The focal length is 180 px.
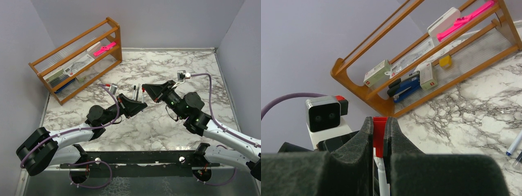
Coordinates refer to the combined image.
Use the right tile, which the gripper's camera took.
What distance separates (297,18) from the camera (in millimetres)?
618

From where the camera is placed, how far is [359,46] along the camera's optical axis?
0.596m

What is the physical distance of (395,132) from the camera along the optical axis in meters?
0.105

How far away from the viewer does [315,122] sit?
23.1cm

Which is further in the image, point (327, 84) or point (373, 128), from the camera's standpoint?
point (327, 84)

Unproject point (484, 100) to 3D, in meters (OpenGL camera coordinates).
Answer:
(0.252, -0.008, -0.476)

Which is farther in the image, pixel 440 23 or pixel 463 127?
pixel 440 23

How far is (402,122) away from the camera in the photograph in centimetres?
66.9

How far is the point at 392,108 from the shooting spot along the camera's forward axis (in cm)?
74.8

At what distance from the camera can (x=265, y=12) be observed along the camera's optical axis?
572 millimetres

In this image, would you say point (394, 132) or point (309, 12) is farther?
point (309, 12)

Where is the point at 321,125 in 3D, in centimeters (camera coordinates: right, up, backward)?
(-9.4, -3.8, -23.7)

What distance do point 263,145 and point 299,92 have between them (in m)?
0.219

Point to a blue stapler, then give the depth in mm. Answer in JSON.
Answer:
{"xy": [406, 86], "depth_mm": 713}

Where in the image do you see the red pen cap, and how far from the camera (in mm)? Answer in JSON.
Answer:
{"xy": [379, 132], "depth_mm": 125}

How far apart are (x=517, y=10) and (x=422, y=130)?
0.482 meters

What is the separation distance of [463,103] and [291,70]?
590 mm

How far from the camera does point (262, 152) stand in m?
0.604

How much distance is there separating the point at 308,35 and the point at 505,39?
26.31 inches
